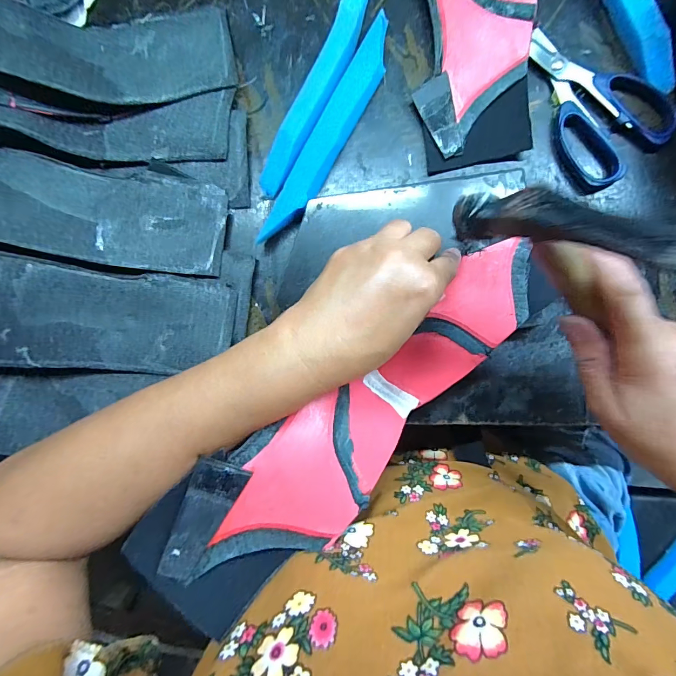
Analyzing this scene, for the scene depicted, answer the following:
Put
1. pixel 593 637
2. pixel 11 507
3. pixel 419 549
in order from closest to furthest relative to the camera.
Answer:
pixel 593 637 < pixel 11 507 < pixel 419 549

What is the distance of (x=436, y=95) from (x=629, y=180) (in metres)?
0.181

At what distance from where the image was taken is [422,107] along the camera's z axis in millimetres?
308

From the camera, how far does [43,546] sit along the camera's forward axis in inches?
7.85

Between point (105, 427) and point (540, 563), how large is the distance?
252mm

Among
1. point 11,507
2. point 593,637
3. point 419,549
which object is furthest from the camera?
point 419,549

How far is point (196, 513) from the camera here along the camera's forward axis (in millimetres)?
217

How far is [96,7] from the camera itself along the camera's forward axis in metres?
0.352

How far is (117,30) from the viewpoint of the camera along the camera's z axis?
1.074ft

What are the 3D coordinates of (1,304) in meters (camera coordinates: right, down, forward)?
(-0.260, -0.027, 0.288)

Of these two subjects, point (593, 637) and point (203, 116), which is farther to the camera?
point (203, 116)

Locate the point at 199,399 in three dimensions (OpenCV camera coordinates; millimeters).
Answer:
(-79, 35, 213)

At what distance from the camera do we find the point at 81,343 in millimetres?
322

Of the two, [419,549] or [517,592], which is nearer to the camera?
[517,592]

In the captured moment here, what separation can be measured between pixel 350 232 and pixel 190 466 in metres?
0.210

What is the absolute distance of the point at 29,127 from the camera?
30.3cm

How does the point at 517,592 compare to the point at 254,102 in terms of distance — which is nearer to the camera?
the point at 517,592

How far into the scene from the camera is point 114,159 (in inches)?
12.94

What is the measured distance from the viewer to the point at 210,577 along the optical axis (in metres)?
0.216

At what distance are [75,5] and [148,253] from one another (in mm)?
256

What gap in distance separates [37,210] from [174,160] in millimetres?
115

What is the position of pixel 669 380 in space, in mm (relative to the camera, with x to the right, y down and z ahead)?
(175, 22, 189)

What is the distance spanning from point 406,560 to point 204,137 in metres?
0.368
